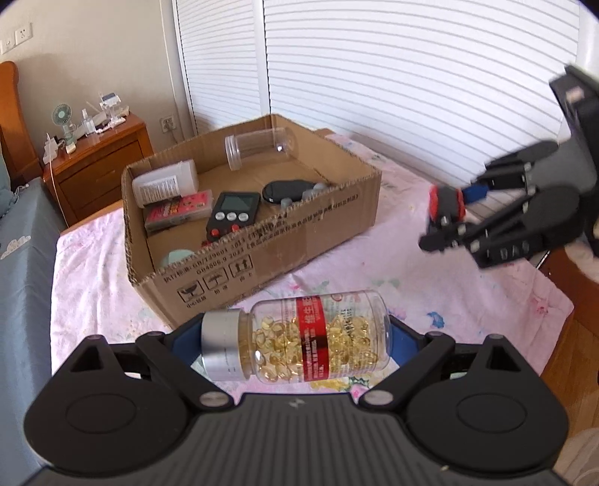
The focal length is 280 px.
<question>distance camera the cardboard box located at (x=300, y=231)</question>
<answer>25.0 centimetres</answer>
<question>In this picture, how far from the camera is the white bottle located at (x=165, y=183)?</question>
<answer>31.7 centimetres</answer>
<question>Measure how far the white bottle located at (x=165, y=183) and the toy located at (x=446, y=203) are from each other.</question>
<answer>31.3 centimetres</answer>
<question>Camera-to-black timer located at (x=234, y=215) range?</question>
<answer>30.8 centimetres</answer>
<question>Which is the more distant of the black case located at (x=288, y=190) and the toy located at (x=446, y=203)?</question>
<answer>the black case</answer>
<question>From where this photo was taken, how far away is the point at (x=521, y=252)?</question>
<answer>12.9 centimetres</answer>
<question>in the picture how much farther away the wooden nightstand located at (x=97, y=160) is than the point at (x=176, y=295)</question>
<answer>61.9 centimetres</answer>
